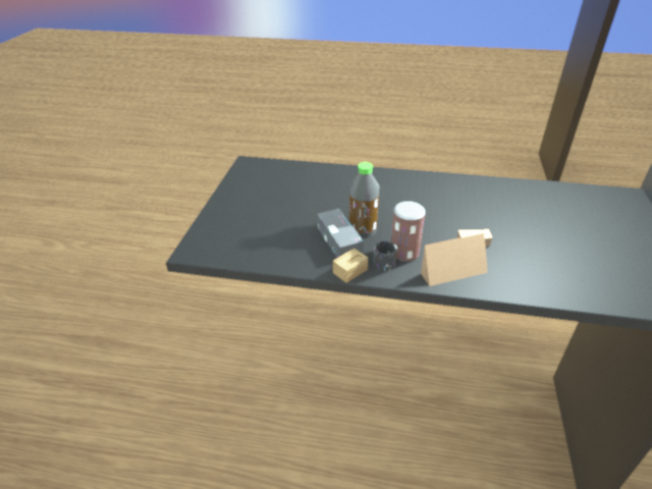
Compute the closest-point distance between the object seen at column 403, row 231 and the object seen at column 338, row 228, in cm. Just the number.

6.3

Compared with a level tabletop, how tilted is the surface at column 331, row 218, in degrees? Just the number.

0

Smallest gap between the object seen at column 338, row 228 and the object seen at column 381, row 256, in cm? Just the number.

2.9

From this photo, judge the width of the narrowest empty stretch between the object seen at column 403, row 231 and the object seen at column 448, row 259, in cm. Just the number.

4.1

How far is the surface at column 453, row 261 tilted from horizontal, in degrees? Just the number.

62

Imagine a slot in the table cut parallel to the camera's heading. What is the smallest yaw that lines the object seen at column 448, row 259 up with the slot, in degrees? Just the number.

74

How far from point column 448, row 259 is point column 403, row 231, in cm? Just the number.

11.1

